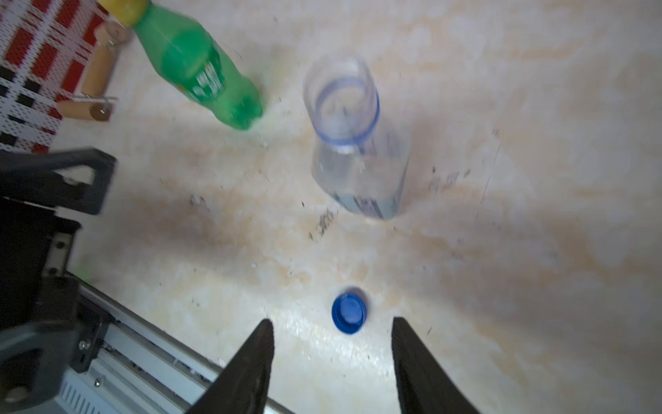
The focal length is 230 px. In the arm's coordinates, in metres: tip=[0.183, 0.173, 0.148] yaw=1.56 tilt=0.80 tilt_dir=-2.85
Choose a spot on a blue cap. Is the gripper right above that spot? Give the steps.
Blue cap: at (348, 309)
Going straight down, the gripper lands at: (376, 303)
Gap right in the picture ≈ -0.027 m
Gap up in the picture ≈ -0.006 m
Picture right, in the arm's axes = (cos(yaw), sin(yaw)) = (cos(1.56), sin(1.56)) = (0.011, 1.000)
Picture up, in the arm's axes = (-sin(yaw), cos(yaw)) = (-1.000, 0.011)
Move = gap right × picture right + gap up × picture up = -0.027 × (0.011, 1.000) + (-0.006) × (-1.000, 0.011) = (0.006, -0.027) m
Target = tip + move = (0.183, 0.173) + (0.006, -0.027) = (0.189, 0.146) m
Distance to move = √(0.006² + (-0.027)²) = 0.028 m
Lined up (within 0.02 m)? 0.028 ≥ 0.02, so no
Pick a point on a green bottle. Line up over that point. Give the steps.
Green bottle: at (189, 61)
Going straight down, the gripper lands at: (376, 303)
Gap right in the picture ≈ -0.151 m
Gap up in the picture ≈ 0.201 m
Picture right, in the arm's axes = (cos(yaw), sin(yaw)) = (cos(1.56), sin(1.56)) = (0.011, 1.000)
Picture up, in the arm's axes = (-sin(yaw), cos(yaw)) = (-1.000, 0.011)
Move = gap right × picture right + gap up × picture up = -0.151 × (0.011, 1.000) + 0.201 × (-1.000, 0.011) = (-0.203, -0.149) m
Target = tip + move = (0.183, 0.173) + (-0.203, -0.149) = (-0.020, 0.024) m
Distance to move = √((-0.203)² + (-0.149)²) = 0.252 m
Lined up already (within 0.02 m)? 0.252 ≥ 0.02, so no
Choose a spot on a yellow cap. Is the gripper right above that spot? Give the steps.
Yellow cap: at (129, 19)
Going straight down, the gripper lands at: (376, 303)
Gap right in the picture ≈ -0.164 m
Gap up in the picture ≈ 0.200 m
Picture right, in the arm's axes = (cos(yaw), sin(yaw)) = (cos(1.56), sin(1.56)) = (0.011, 1.000)
Picture up, in the arm's axes = (-sin(yaw), cos(yaw)) = (-1.000, 0.011)
Move = gap right × picture right + gap up × picture up = -0.164 × (0.011, 1.000) + 0.200 × (-1.000, 0.011) = (-0.202, -0.162) m
Target = tip + move = (0.183, 0.173) + (-0.202, -0.162) = (-0.019, 0.011) m
Distance to move = √((-0.202)² + (-0.162)²) = 0.259 m
Lined up (within 0.02 m)? 0.259 ≥ 0.02, so no
